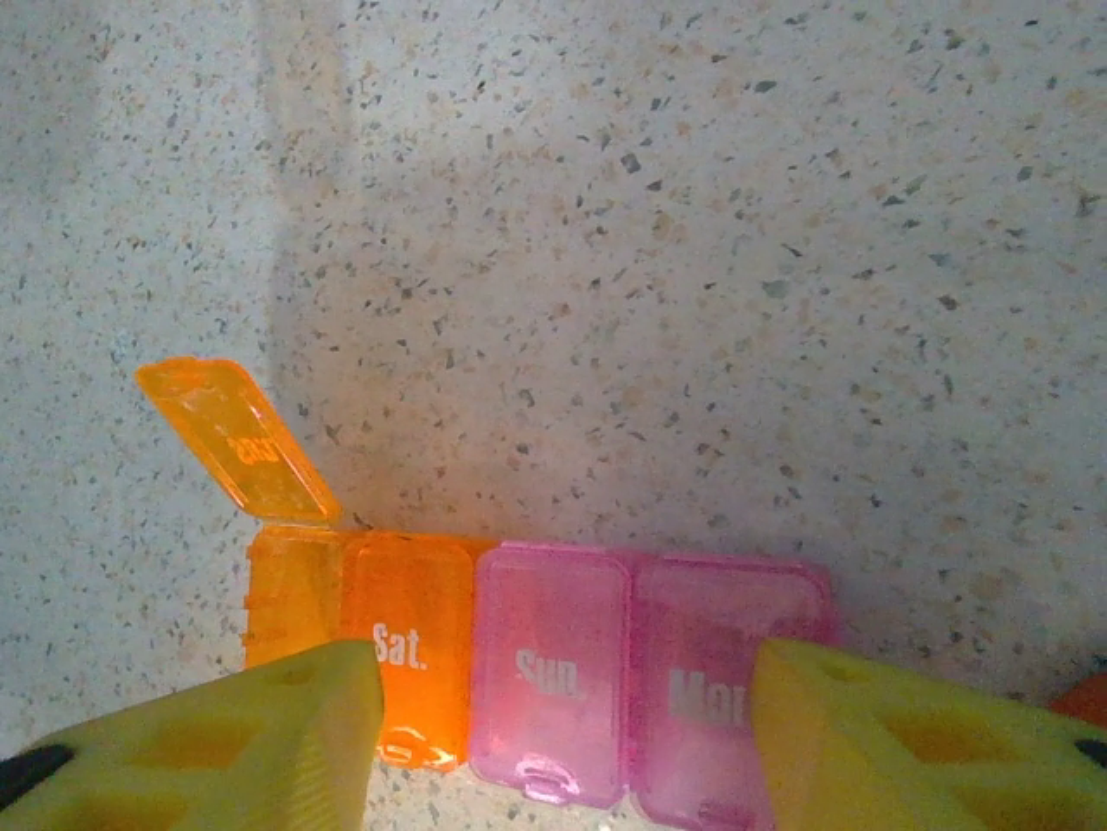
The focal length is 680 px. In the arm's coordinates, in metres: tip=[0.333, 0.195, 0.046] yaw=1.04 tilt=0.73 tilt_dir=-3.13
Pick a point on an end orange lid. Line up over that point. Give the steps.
End orange lid: pixel (210, 399)
Spot straight below the gripper: (599, 658)
Gap right in the image ≈ -0.067 m
Gap up in the image ≈ 0.043 m
Image right, in the arm's axes = (cos(yaw), sin(yaw)) = (cos(1.04), sin(1.04)) = (0.506, 0.862)
Image up, in the arm's axes = (-sin(yaw), cos(yaw)) = (-0.862, 0.506)
Move = gap right · image right + gap up · image up = -0.067 · (0.506, 0.862) + 0.043 · (-0.862, 0.506) = (-0.071, -0.036) m
Target = tip + move = (0.333, 0.195) + (-0.071, -0.036) = (0.262, 0.159) m
Distance to move = √((-0.071)² + (-0.036)²) = 0.080 m
Already lined up (within 0.02 m)? 0.080 ≥ 0.02, so no
